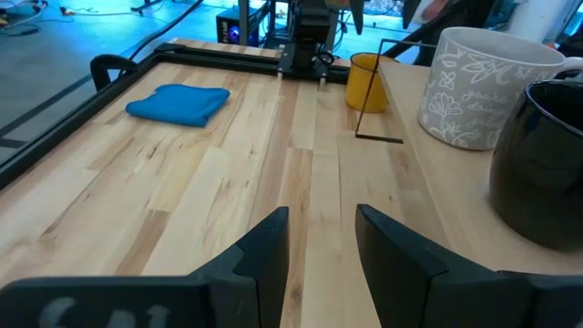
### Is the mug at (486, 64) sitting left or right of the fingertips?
right

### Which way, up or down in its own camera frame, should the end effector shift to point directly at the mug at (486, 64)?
up

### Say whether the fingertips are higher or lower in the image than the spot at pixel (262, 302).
higher

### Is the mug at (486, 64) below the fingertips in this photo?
no

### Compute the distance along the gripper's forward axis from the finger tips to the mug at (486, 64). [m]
approximately 0.165 metres

